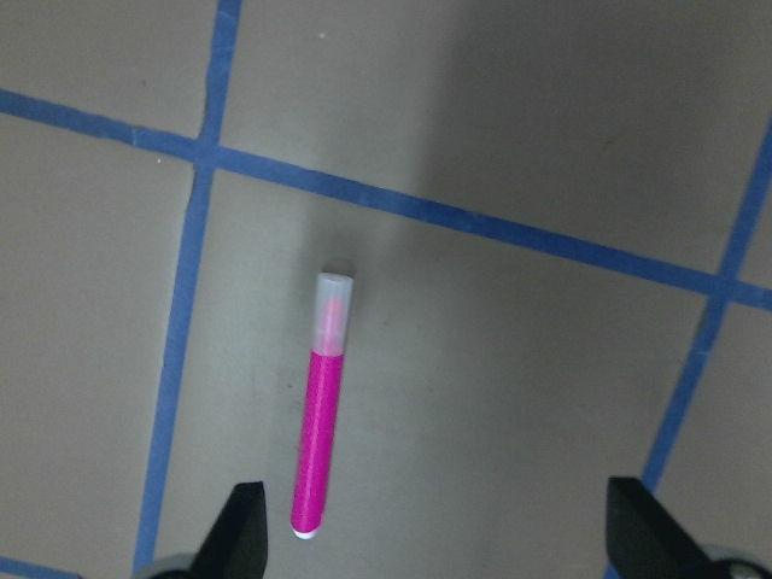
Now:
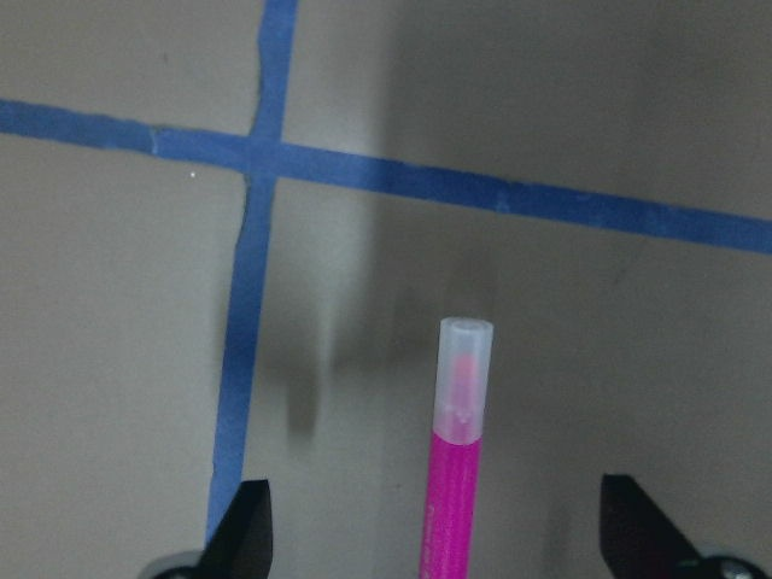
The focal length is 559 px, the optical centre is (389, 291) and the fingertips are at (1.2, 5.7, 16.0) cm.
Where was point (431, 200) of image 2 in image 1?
[316, 193]
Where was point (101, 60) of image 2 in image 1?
[102, 80]
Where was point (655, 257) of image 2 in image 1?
[463, 246]
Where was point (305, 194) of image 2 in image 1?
[233, 181]
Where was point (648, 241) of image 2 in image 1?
[458, 235]
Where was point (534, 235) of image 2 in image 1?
[383, 223]
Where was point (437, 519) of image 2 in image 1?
[311, 406]
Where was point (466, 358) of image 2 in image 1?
[334, 300]
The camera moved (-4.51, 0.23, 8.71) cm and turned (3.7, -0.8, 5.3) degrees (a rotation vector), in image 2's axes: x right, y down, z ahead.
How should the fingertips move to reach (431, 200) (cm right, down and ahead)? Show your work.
Same point in image 1: (316, 193)
Lens distortion: small
With the camera's turn undone = (316, 193) rotated by (-3.7, 0.8, -5.3) degrees = (318, 237)
Disparity in x = 318 - 431 = -113 px
Pixels from centre = 318 - 389 = -71 px
Depth = (focal length * move right - pixels from centre * move ahead) / disparity = (559 * (-4.51) - (-71) * 8.71) / (-113) = (-2521.09 - (-618.41)) / (-113) = -1902.68 / (-113) = 16.8 cm
Right of the camera = (x - centre x) * depth / focal length = (431 - 389) * 16.8 / 559 = 1.3 cm
Down from the camera = (y - centre y) * depth / focal length = (200 - 291) * 16.8 / 559 = -2.7 cm
From the fingertips = (right, down, depth) - fingertips = (1.3, -2.7, 16.8) - (1.2, 5.7, 16.0) = (0.1, -8.4, 0.8) cm
Would the fingertips close on that exact spot? no
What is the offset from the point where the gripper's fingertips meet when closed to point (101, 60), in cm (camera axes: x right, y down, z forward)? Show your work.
Same point in image 1: (102, 80)
Lens distortion: small
With the camera's turn undone = (102, 80) rotated by (-3.7, 0.8, -5.3) degrees = (101, 148)
Disparity in y = 148 - 60 = 88 px
Pixels from centre = 148 - 291 = -143 px
Depth = (focal length * move down - pixels from centre * move ahead) / disparity = (559 * 0.23 - (-143) * 8.71) / 88 = (128.57 - (-1245.53)) / 88 = 1374.1 / 88 = 15.6 cm
Right of the camera = (x - centre x) * depth / focal length = (101 - 389) * 15.6 / 559 = -8.0 cm
Down from the camera = (y - centre y) * depth / focal length = (60 - 291) * 15.6 / 559 = -6.4 cm
From the fingertips = (right, down, depth) - fingertips = (-8.0, -6.4, 15.6) - (1.2, 5.7, 16.0) = (-9.2, -12.1, -0.4) cm
Would the fingertips close on that exact spot? no
